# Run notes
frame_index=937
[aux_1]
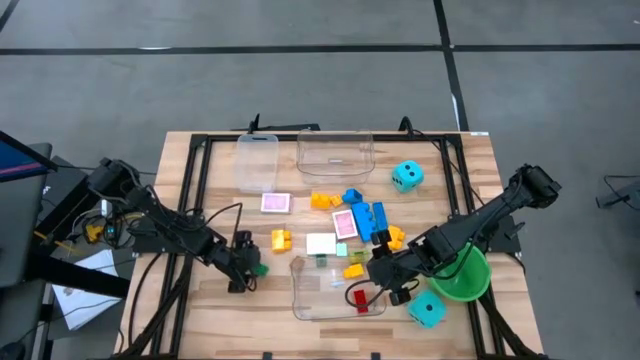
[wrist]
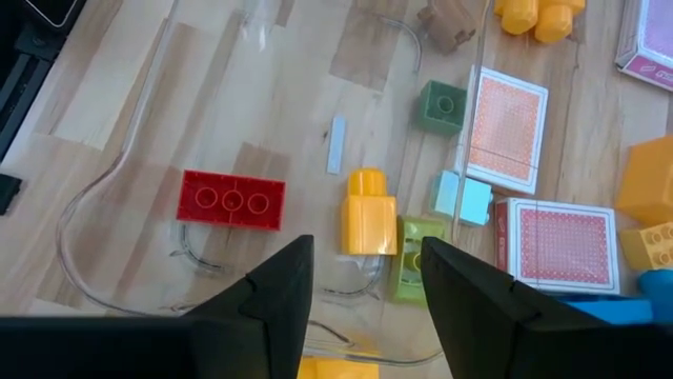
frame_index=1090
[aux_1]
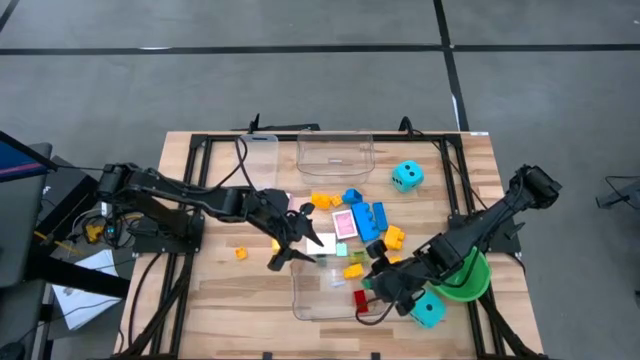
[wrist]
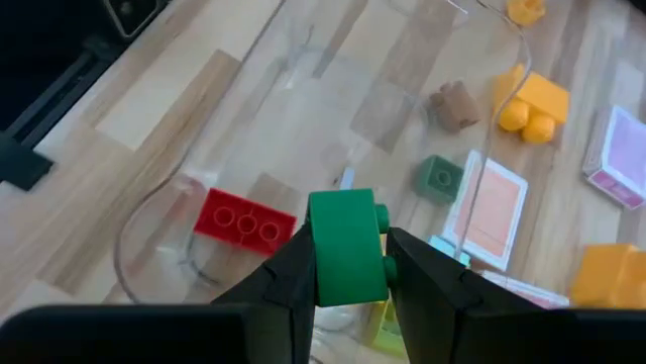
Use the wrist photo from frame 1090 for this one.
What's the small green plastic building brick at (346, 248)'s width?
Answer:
Roughly 0.018 m.
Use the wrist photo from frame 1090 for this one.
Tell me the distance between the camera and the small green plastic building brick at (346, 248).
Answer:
Somewhere near 0.089 m.
